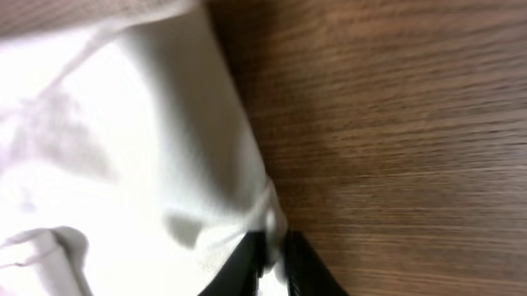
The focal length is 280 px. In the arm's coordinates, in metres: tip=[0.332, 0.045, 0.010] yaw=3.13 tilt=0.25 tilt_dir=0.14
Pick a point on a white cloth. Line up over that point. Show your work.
White cloth: at (131, 164)
Where the gripper would land: (287, 201)
Gap right in the image ≈ -0.054 m
Gap up in the image ≈ 0.020 m
Image right, in the arm's axes = (cos(yaw), sin(yaw)) = (cos(3.13), sin(3.13)) = (-1.000, 0.012)
Image up, in the arm's axes = (-sin(yaw), cos(yaw)) = (-0.012, -1.000)
Move = gap right × image right + gap up × image up = -0.054 × (-1.000, 0.012) + 0.020 × (-0.012, -1.000) = (0.054, -0.021) m
Target = tip + move = (0.332, 0.045) + (0.054, -0.021) = (0.386, 0.024) m
Length of the move = √(0.054² + (-0.021)²) = 0.058 m
Already lined up (within 0.02 m)? 0.058 ≥ 0.02, so no
